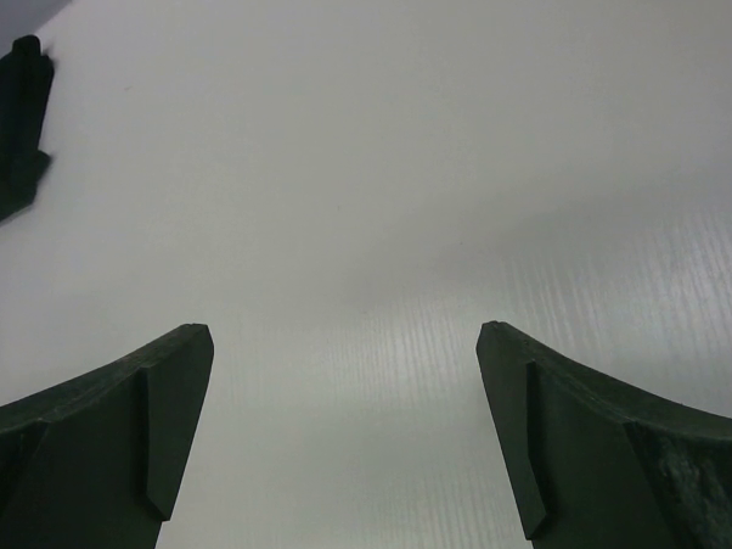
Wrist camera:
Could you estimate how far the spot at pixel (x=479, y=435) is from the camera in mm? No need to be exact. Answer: From the viewpoint of this photo, the spot at pixel (x=479, y=435) is 262 millimeters away.
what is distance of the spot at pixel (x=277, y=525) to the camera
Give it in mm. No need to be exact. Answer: The distance between the lens and the spot at pixel (x=277, y=525) is 307 millimeters.
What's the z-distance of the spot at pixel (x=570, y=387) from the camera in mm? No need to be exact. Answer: From where the picture was taken, the spot at pixel (x=570, y=387) is about 92 millimeters away.
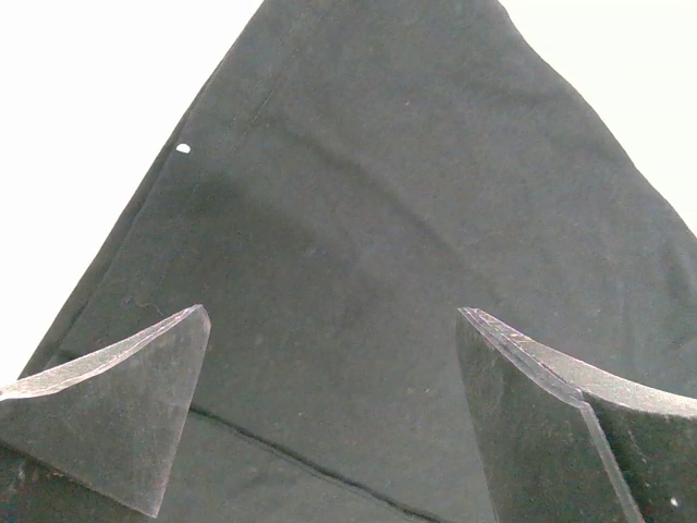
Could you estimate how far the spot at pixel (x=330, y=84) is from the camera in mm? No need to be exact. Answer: From the viewpoint of this photo, the spot at pixel (x=330, y=84) is 186 millimeters away.
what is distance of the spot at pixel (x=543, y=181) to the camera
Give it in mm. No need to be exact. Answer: The distance between the lens and the spot at pixel (x=543, y=181) is 242 millimeters.
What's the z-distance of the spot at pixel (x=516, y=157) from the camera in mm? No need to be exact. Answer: From where the picture was taken, the spot at pixel (x=516, y=157) is about 231 millimeters away.
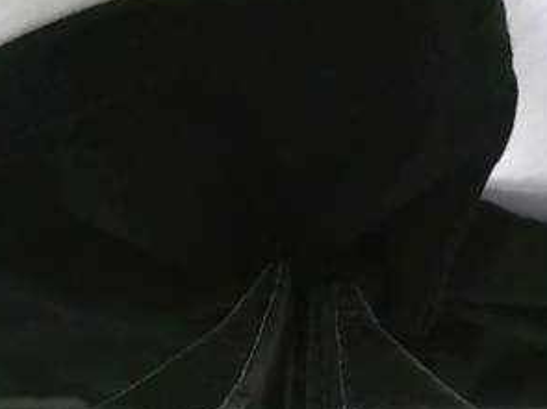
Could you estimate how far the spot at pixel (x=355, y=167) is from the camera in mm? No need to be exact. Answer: From the viewpoint of this photo, the spot at pixel (x=355, y=167) is 130 millimeters away.
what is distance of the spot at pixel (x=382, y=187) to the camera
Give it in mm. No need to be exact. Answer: The distance between the lens and the spot at pixel (x=382, y=187) is 133 millimeters.
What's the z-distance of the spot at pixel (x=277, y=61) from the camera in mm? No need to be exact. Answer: From where the picture was taken, the spot at pixel (x=277, y=61) is about 119 millimeters away.
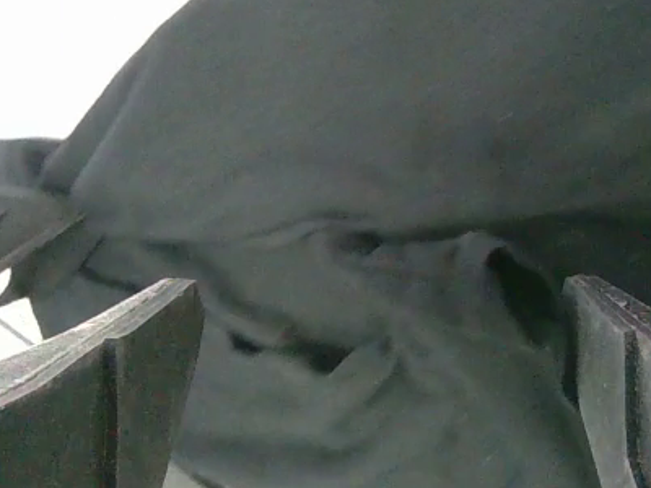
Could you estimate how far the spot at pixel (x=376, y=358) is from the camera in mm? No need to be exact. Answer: From the viewpoint of this photo, the spot at pixel (x=376, y=358) is 238 millimeters away.
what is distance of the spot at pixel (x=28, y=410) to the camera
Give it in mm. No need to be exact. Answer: The distance between the lens and the spot at pixel (x=28, y=410) is 88 millimeters.
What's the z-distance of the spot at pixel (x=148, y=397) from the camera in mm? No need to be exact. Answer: From where the picture was taken, the spot at pixel (x=148, y=397) is about 126 millimeters away.
